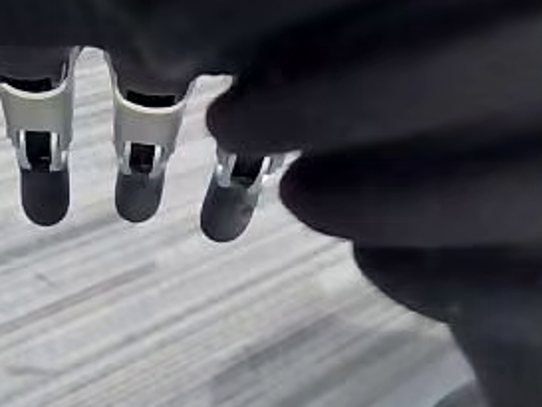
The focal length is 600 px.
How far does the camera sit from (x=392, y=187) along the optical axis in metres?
0.090

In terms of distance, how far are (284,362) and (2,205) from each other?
1.270 ft

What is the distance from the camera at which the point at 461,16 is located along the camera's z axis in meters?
0.074

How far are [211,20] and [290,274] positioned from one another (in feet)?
2.411

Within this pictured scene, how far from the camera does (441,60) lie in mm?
76

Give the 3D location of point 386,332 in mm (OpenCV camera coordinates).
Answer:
(157, 180, 849)

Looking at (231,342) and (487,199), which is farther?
(231,342)

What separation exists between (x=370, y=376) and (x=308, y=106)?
793 millimetres

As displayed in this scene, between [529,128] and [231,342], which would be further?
[231,342]

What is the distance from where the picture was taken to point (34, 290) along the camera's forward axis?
1.944 ft

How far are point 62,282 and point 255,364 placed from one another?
0.258 m

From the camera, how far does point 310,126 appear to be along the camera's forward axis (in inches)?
2.92

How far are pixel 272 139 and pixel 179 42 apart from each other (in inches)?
0.66

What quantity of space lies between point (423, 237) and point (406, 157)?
0.013m

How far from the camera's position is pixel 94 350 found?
2.005ft

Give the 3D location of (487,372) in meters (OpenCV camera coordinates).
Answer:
(0.039, 0.031, 0.114)

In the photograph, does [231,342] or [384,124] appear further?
[231,342]

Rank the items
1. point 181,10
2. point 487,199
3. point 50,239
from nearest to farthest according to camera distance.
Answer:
point 181,10, point 487,199, point 50,239

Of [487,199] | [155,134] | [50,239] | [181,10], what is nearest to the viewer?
[181,10]

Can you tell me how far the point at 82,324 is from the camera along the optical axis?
612 mm

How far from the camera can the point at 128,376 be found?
62.4 centimetres

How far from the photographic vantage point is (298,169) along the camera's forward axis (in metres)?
0.084

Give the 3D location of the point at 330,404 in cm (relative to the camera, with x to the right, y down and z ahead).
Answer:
(7.7, 25.8, 76.7)
